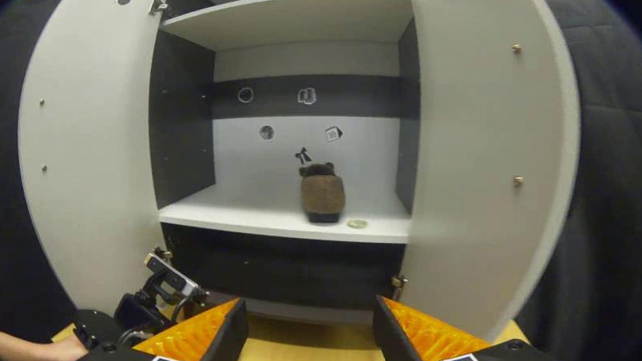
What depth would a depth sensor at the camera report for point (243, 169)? 68 centimetres
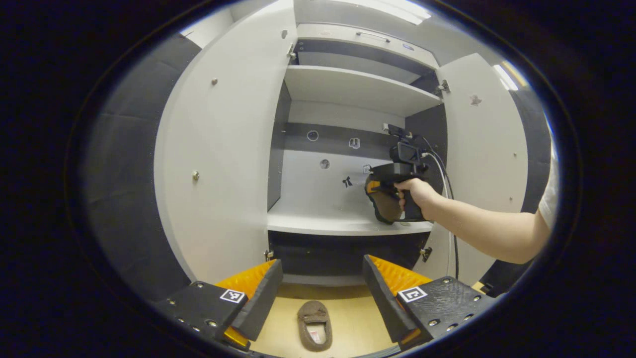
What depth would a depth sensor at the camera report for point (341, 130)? 54 centimetres
